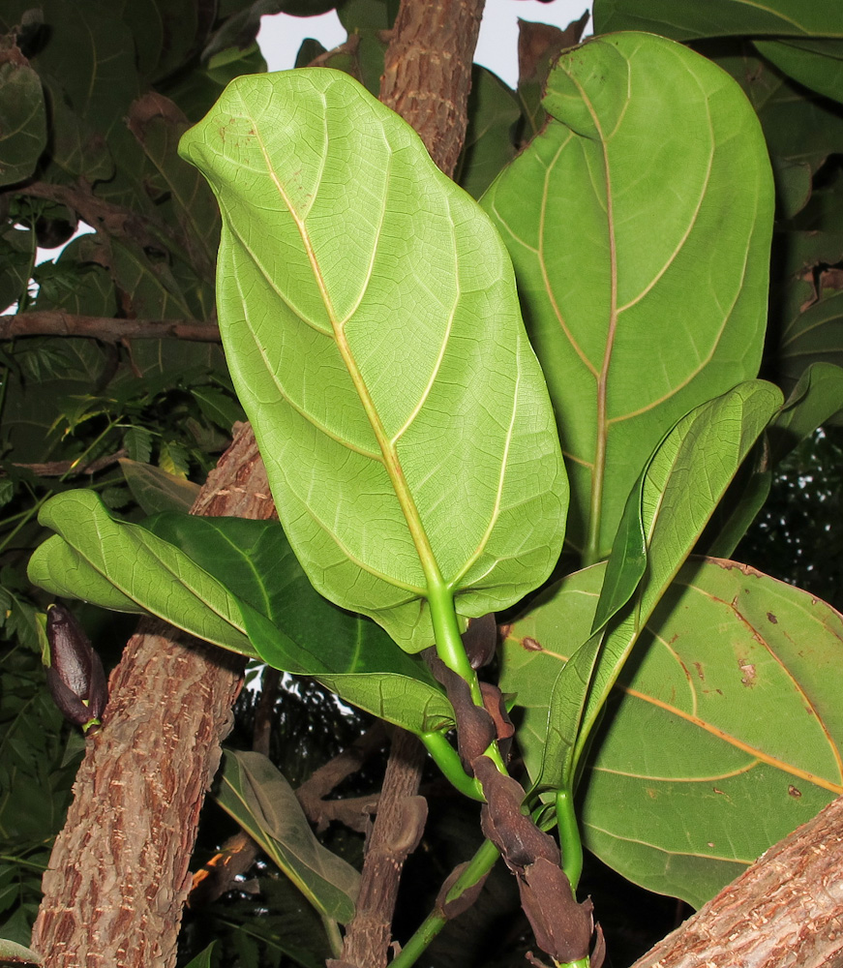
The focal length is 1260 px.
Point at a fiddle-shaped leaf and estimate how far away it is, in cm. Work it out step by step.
Location: (378, 354)
Opposite edges: (277, 74), (470, 616)
Size in pixels = sqrt((470 - 277)^2 + (616 - 74)^2) = 575 px
True size ≈ 22.5 cm
Depth = focal length * true size / size in pixels = 1260 * 22.5 / 575 = 49.3 cm
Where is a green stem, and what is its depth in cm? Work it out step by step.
Location: (569, 838)
Opposite edges: (563, 790), (575, 895)
Size in pixels = sqrt((575 - 563)^2 + (895 - 790)^2) = 106 px
True size ≈ 4.2 cm
Depth = focal length * true size / size in pixels = 1260 * 4.2 / 106 = 49.9 cm
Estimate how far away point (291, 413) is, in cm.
50.4
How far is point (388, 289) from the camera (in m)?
0.483
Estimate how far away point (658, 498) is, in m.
0.520
